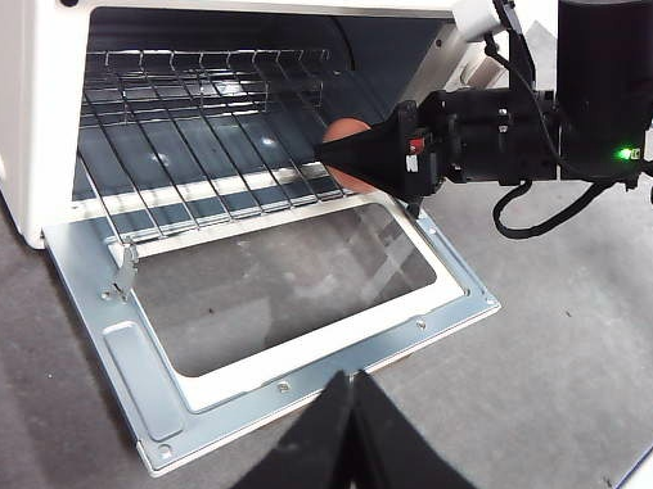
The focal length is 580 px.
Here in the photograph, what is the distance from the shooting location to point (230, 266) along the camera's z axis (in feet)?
1.459

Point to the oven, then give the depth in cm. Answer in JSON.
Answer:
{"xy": [23, 53], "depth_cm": 27.2}

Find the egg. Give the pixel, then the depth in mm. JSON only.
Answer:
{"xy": [343, 132], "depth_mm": 445}

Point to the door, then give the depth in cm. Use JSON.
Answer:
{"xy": [278, 283], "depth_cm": 45.1}

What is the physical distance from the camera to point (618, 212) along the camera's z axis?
72.7 cm

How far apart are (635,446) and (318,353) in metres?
0.304

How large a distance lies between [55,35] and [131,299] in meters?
0.152

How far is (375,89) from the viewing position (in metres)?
0.503

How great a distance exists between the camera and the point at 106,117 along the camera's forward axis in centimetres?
46.8

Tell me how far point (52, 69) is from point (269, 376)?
198 millimetres

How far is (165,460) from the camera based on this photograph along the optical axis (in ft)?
0.967

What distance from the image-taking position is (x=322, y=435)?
9.2 cm

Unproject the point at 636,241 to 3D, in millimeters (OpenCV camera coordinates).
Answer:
(378, -3, 697)

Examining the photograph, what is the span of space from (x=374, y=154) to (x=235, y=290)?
14.2 cm

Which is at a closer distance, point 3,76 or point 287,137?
point 3,76

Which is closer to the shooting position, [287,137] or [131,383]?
[131,383]

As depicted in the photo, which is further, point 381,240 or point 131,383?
point 381,240

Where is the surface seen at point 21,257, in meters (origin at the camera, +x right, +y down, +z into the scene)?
(-0.195, 0.008, 0.386)

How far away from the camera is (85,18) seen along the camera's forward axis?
0.851 feet

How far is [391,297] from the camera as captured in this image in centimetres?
48.6
